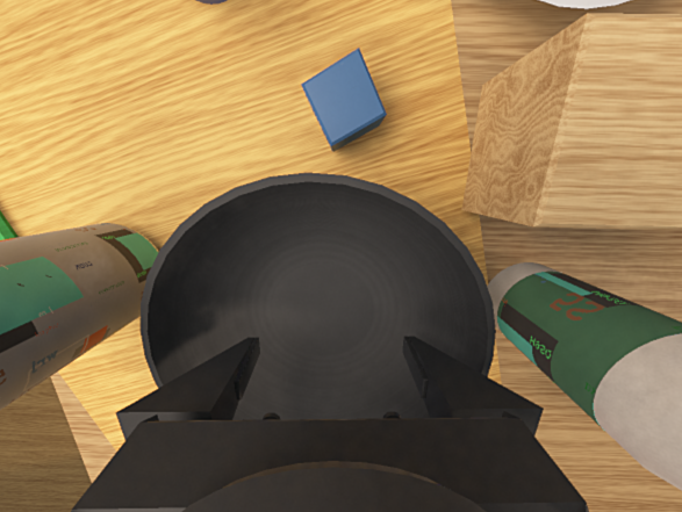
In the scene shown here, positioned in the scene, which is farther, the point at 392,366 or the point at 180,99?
the point at 392,366

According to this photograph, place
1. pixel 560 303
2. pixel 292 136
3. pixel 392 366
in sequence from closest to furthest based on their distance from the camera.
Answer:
pixel 560 303 → pixel 292 136 → pixel 392 366

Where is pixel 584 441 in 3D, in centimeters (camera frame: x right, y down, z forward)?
(16.7, 12.9, 18.0)

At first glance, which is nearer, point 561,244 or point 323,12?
point 323,12

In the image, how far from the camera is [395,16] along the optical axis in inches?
4.54

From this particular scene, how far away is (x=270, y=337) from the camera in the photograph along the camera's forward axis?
0.15 meters

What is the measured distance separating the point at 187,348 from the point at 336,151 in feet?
0.40

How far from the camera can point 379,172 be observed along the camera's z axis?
132mm

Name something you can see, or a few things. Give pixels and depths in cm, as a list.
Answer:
- bowl (316, 296): 14.5 cm
- block (345, 100): 10.1 cm
- cube (597, 128): 7.7 cm
- can (43, 307): 8.2 cm
- bottle (615, 366): 8.0 cm

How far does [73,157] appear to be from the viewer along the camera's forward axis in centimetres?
12.9

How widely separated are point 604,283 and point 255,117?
205mm

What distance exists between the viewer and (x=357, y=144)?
0.13 m

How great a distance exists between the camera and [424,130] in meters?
0.13

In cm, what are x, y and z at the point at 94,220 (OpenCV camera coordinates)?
(-13.4, -1.9, 13.8)

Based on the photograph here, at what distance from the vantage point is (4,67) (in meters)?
0.12

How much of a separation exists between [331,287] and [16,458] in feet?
7.15

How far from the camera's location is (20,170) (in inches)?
5.14

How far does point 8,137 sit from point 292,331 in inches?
6.78
